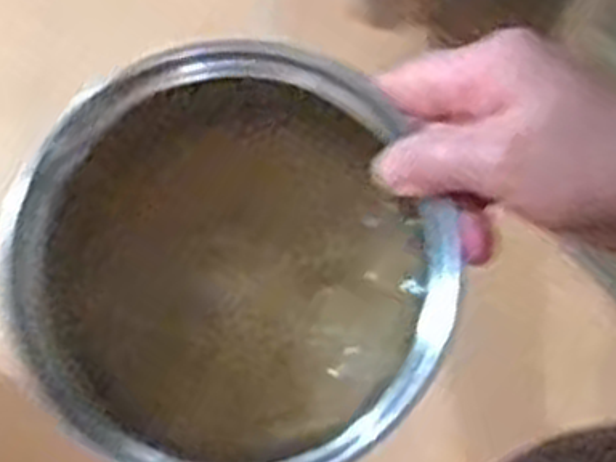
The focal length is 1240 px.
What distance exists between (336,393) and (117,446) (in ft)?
0.317

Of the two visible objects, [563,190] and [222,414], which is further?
[222,414]

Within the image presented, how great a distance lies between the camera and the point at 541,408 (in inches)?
53.13

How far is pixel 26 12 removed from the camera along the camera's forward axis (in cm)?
163.8

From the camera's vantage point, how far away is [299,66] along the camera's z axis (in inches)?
18.35

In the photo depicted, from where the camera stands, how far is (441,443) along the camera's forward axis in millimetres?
1355

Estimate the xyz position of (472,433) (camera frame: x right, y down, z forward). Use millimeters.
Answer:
(181, 224, 1354)

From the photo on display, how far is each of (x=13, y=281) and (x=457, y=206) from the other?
0.538ft

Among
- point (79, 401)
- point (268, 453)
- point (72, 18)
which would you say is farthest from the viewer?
point (72, 18)

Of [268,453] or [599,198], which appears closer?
[599,198]

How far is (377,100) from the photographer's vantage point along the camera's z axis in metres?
0.458

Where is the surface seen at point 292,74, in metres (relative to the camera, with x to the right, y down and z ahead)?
(-0.006, -0.059, 0.469)

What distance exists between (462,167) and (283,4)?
1.302 meters

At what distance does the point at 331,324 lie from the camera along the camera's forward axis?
0.508 metres

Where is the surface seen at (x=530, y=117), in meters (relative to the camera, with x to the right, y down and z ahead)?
(0.074, -0.038, 0.409)

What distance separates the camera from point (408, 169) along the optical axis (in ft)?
1.438

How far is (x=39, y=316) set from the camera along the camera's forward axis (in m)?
0.456

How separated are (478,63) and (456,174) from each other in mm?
40

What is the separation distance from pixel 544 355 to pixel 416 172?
94.4 centimetres

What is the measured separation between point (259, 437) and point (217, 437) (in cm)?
1.7

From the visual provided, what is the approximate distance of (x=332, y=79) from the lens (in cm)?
46.4

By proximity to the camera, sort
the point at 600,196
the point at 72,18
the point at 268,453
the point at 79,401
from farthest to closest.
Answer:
the point at 72,18 → the point at 268,453 → the point at 79,401 → the point at 600,196

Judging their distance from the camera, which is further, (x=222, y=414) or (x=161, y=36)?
(x=161, y=36)
